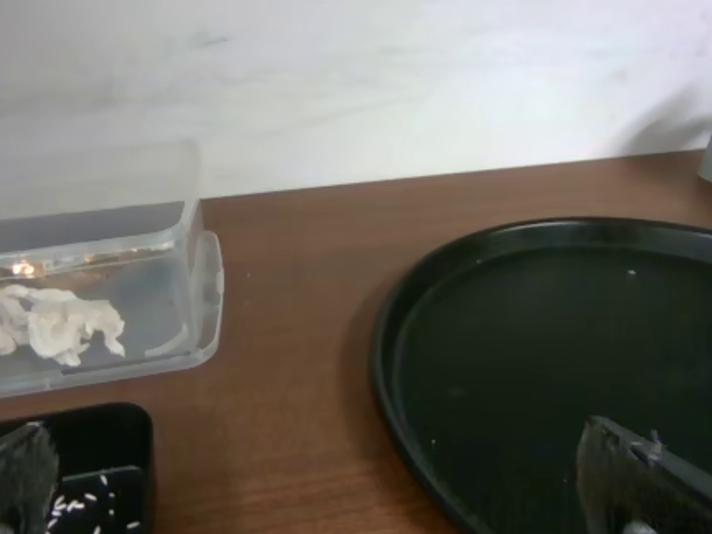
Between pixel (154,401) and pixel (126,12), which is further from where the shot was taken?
pixel (126,12)
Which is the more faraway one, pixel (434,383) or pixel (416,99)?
pixel (416,99)
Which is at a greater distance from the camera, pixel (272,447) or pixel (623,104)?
pixel (623,104)
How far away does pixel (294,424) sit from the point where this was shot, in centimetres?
~32.4 cm
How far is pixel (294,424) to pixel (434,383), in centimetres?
~9.3 cm
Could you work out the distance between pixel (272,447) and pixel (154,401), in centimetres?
~9.1 cm
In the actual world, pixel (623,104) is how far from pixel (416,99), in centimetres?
~24.9 cm
